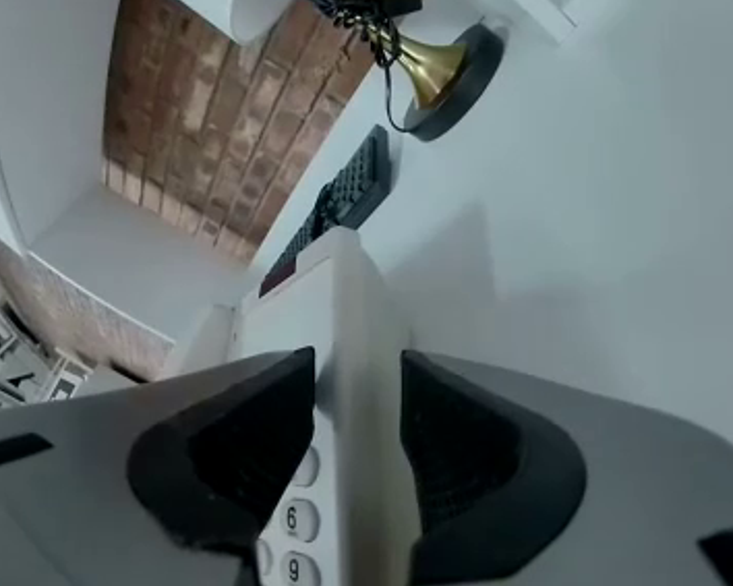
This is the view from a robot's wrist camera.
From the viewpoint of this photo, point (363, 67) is 16.1in away.
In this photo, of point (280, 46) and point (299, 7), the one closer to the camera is point (299, 7).
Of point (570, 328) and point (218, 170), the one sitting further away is point (218, 170).
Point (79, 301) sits 53.3in from the camera.
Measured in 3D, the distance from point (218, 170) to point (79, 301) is 56.6in.
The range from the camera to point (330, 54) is 15.7in.
